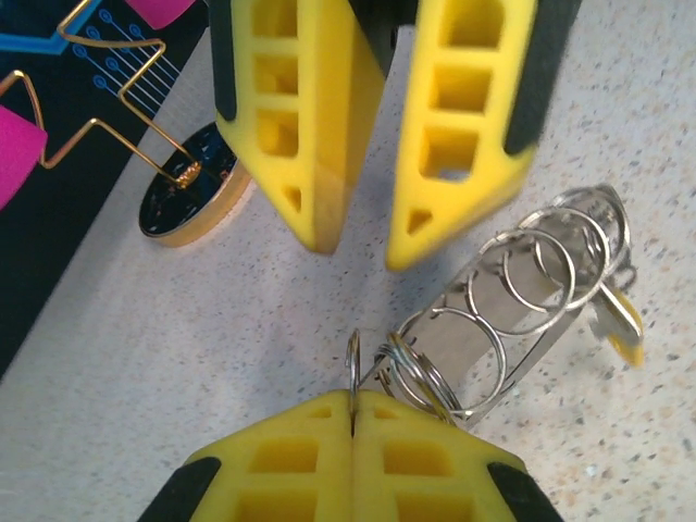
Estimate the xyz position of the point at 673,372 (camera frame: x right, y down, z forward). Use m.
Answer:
(0.131, 0.045, 0.168)

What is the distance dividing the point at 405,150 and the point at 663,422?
6.35 inches

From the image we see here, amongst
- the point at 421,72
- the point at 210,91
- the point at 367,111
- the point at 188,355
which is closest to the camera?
the point at 421,72

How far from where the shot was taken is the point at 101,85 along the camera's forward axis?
603 mm

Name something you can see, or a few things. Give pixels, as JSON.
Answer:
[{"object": "yellow tag", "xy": [628, 348]}, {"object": "keyring", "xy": [351, 359]}]

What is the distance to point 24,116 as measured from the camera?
525mm

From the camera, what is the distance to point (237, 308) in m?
0.33

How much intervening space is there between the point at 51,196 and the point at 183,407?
404 millimetres

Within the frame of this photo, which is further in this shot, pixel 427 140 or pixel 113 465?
pixel 113 465

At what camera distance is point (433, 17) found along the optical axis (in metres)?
0.07

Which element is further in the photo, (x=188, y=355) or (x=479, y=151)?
(x=188, y=355)

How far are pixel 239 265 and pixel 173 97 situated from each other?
0.44 metres

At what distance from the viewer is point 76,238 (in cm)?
56.9

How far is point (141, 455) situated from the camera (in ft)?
1.01

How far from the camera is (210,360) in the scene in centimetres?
32.0

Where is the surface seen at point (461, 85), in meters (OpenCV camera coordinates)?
(0.021, -0.033, 0.080)

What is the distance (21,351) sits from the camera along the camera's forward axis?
1.664ft
